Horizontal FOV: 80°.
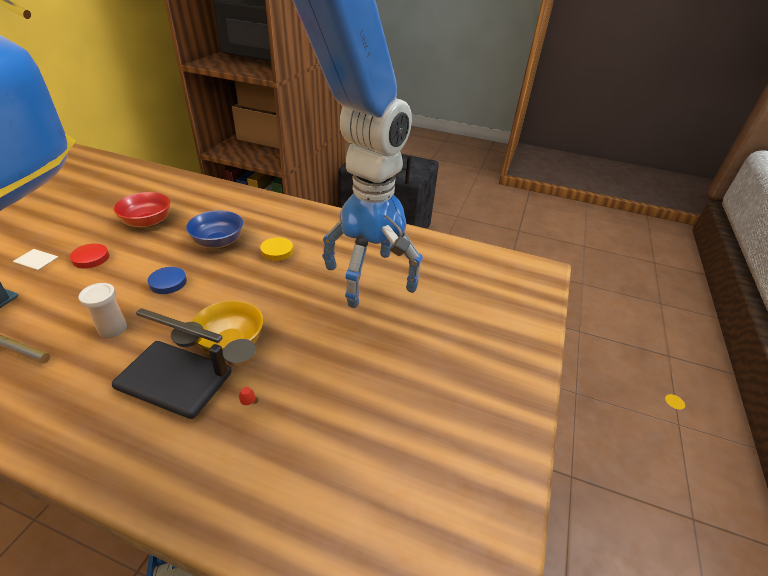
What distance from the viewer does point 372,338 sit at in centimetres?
76.1

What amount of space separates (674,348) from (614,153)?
1689mm

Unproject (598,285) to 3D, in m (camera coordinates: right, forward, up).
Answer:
(0.976, 2.088, 0.011)

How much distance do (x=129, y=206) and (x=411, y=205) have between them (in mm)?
1252

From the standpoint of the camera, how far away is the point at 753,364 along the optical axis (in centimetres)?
160.7

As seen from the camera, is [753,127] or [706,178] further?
[706,178]

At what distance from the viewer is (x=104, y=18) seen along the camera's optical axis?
162.5cm

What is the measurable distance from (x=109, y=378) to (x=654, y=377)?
5.685 ft

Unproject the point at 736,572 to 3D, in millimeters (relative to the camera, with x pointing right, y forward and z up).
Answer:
(912, 1186, -736)

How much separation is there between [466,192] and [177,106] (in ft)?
5.167

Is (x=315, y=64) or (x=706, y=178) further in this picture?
(x=706, y=178)

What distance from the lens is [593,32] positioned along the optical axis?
2.669m

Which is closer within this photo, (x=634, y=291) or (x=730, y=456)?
(x=730, y=456)

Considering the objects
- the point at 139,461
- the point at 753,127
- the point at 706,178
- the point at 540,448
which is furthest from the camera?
the point at 706,178

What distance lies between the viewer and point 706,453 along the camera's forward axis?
1.451 m

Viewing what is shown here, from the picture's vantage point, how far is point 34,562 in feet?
3.659

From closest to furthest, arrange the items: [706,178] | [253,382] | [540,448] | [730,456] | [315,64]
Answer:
[540,448] → [253,382] → [730,456] → [315,64] → [706,178]

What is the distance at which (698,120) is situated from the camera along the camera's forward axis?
2742 millimetres

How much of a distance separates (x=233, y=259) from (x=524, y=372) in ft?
1.907

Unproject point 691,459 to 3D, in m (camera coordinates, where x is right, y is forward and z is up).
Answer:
(0.959, 1.431, -0.535)

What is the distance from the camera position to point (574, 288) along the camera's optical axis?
2.061 metres

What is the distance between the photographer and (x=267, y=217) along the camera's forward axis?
1.031 metres

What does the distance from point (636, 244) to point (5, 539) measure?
2.704m
